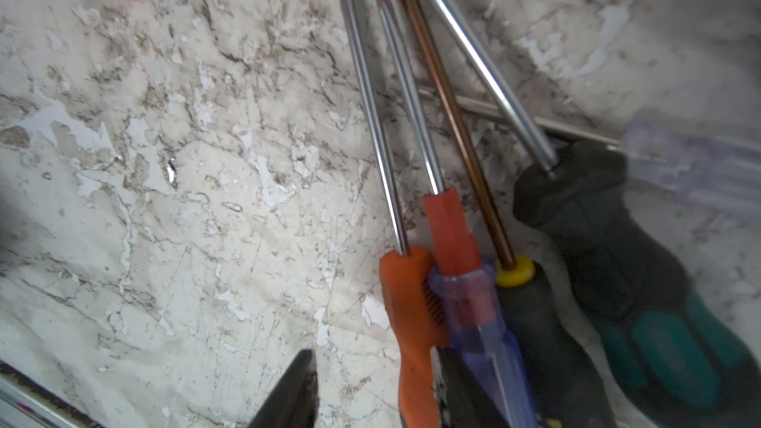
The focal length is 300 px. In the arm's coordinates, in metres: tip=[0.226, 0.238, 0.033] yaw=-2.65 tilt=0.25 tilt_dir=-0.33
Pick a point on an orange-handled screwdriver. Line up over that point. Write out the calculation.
Orange-handled screwdriver: pixel (406, 304)
Spot straight below the gripper: (381, 315)
Error right in the picture ≈ 0.011 m
Error up in the picture ≈ 0.018 m
Picture right, in the arm's axes = (cos(yaw), sin(yaw)) = (cos(-2.65), sin(-2.65)) = (-0.882, -0.472)
Picture up, in the arm's axes = (-sin(yaw), cos(yaw)) = (0.472, -0.882)
Move = error right * picture right + error up * picture up = 0.011 * (-0.882, -0.472) + 0.018 * (0.472, -0.882) = (-0.001, -0.021) m
Goal = tip + move = (0.226, 0.238) + (-0.001, -0.021) = (0.225, 0.217) m
Distance to move = sqrt((-0.001)^2 + (-0.021)^2) = 0.021 m
Lined up before moving (within 0.02 m)? 0.021 >= 0.02, so no
